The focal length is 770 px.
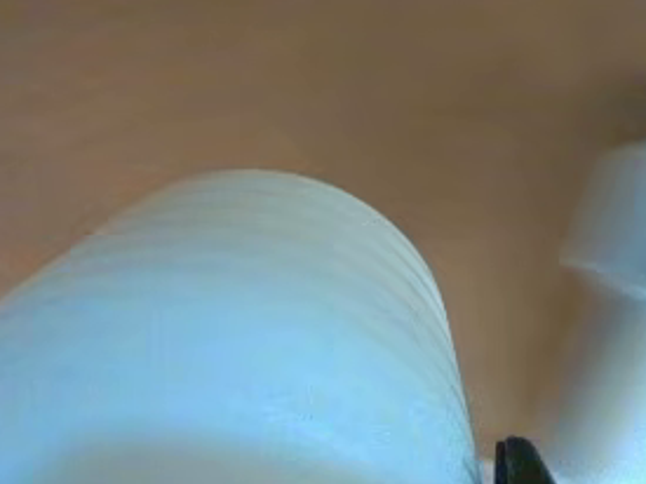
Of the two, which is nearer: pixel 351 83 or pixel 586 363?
pixel 351 83

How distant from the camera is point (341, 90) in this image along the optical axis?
1.031ft

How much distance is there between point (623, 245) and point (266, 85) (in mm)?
181

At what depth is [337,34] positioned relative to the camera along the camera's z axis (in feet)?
1.019

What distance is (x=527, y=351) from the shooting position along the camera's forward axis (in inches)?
13.62

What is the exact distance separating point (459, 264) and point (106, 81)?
0.517 ft

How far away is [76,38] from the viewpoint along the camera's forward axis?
0.296 m

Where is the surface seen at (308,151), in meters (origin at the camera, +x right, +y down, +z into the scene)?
(-0.004, -0.037, 0.315)

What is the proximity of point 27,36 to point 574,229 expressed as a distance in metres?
0.234

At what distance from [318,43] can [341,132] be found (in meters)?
0.037

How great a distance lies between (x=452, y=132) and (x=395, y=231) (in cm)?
4.9

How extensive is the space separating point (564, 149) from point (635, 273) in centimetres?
7.3

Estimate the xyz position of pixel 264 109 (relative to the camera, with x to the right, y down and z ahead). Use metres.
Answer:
(-0.022, -0.053, 0.310)

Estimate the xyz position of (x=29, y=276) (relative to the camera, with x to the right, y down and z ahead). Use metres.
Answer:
(-0.103, 0.012, 0.304)

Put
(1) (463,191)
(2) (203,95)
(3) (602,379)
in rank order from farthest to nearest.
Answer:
(3) (602,379) > (1) (463,191) > (2) (203,95)

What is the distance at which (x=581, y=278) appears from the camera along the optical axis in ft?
1.136

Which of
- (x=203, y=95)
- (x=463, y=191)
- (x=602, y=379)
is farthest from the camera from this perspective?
(x=602, y=379)

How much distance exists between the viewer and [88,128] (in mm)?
301

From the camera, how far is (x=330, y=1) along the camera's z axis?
30.9 centimetres

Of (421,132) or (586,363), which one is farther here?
(586,363)

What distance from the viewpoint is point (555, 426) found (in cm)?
35.4

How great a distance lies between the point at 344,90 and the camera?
0.315 meters

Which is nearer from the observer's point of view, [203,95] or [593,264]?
[203,95]
